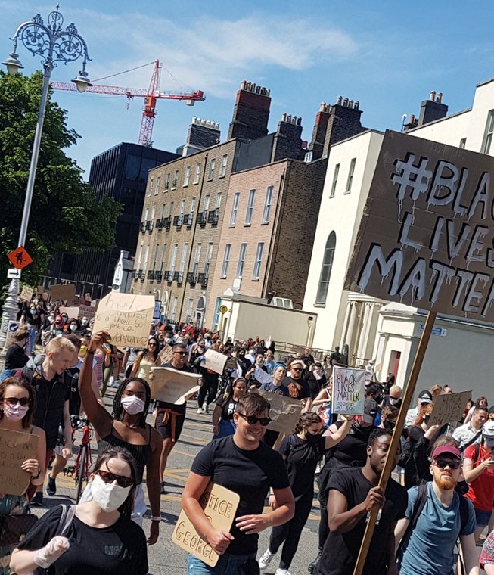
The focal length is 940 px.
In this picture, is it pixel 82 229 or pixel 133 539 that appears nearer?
pixel 133 539

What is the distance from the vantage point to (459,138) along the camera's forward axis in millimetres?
35237

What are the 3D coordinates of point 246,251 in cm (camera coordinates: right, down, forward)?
(-3, -186, 4928)

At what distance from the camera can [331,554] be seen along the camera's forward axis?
569 centimetres

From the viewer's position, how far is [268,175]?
4774 centimetres

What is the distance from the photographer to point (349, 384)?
36.3 feet

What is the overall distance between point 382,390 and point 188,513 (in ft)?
53.6

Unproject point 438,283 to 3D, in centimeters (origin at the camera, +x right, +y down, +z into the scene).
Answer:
(124, -3, 604)

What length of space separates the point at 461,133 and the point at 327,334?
1072cm

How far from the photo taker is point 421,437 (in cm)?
1143

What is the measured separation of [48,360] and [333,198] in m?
34.7

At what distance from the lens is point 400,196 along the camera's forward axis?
234 inches

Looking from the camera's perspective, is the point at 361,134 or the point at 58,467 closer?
the point at 58,467

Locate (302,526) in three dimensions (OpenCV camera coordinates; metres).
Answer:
(0.54, 2.36, 9.16)

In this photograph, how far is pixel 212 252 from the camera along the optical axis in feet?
175

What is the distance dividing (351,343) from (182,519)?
3222 cm

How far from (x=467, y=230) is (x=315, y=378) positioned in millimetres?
15406

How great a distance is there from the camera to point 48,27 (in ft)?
90.1

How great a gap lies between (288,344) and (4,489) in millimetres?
36533

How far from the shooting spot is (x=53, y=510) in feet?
14.7

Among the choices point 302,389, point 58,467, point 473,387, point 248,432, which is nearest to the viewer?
point 248,432

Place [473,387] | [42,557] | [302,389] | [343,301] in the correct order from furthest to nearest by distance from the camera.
1. [343,301]
2. [473,387]
3. [302,389]
4. [42,557]

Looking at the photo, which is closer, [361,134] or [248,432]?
[248,432]
